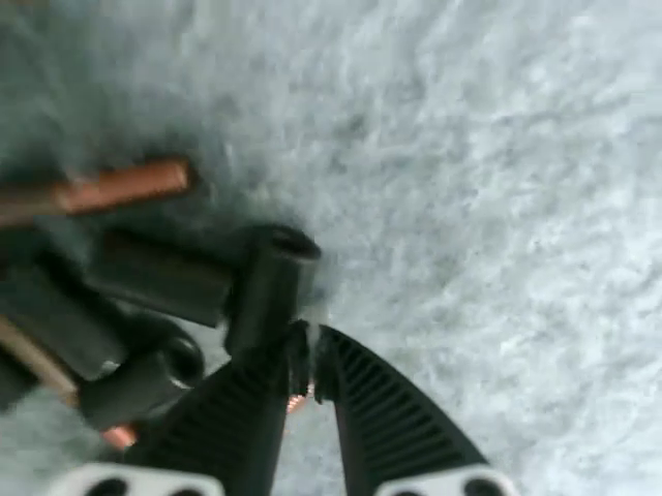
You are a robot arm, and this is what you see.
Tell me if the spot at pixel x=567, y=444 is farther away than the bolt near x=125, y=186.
Yes.
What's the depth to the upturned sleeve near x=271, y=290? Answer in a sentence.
The upturned sleeve near x=271, y=290 appears at a camera distance of 4.6 inches.
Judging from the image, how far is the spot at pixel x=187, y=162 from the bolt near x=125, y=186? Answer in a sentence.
Going straight from the spot at pixel x=187, y=162 to the bolt near x=125, y=186 covers 0.6 inches.
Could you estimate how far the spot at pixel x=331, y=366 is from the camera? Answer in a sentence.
From the lens, the spot at pixel x=331, y=366 is about 4.3 inches away.
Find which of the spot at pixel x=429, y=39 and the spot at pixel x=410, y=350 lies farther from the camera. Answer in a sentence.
Between the spot at pixel x=429, y=39 and the spot at pixel x=410, y=350, the greater distance from the camera belongs to the spot at pixel x=410, y=350.
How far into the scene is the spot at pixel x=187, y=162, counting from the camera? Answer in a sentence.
The distance between the lens and the spot at pixel x=187, y=162 is 4.4 inches.
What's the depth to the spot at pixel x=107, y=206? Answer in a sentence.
The camera sees the spot at pixel x=107, y=206 at a depth of 4.4 inches.
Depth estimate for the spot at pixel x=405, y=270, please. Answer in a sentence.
As far as I can tell, the spot at pixel x=405, y=270 is 4.8 inches from the camera.
